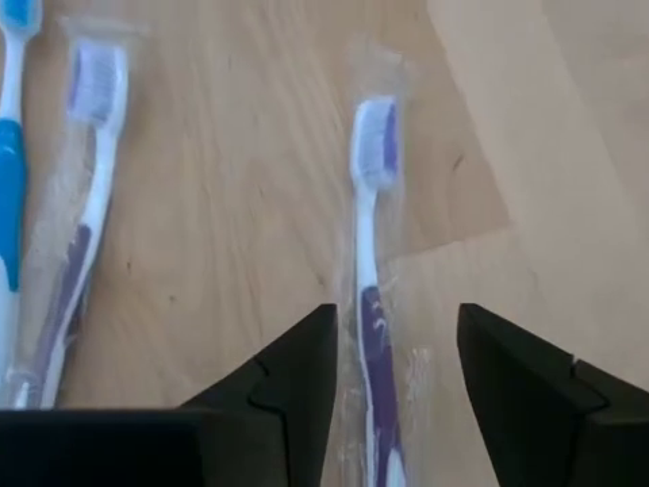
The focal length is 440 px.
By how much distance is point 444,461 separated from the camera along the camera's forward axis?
0.135 meters

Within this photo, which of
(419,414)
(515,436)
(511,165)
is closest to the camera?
(515,436)

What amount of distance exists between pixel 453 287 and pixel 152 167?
11.6cm

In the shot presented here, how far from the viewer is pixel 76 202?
158mm

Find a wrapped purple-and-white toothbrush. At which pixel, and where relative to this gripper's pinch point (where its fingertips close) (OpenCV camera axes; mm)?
[367,232], offset (-3, -23, 44)

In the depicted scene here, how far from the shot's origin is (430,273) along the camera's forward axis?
0.491 ft

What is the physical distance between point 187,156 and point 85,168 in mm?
36

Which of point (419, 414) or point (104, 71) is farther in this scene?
point (104, 71)

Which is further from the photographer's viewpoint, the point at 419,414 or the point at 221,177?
the point at 221,177

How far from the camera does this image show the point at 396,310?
0.147 metres

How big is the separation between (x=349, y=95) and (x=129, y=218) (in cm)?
9.2

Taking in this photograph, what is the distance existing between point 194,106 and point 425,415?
0.452ft

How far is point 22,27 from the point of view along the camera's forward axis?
0.533 feet

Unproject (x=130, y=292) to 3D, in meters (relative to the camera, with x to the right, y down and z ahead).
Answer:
(-0.065, 0.017, 0.150)

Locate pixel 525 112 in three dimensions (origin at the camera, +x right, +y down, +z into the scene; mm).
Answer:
(79, -51, 164)

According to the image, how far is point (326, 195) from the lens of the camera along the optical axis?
157mm

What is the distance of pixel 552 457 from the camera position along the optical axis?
6.2cm

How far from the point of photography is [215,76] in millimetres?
170
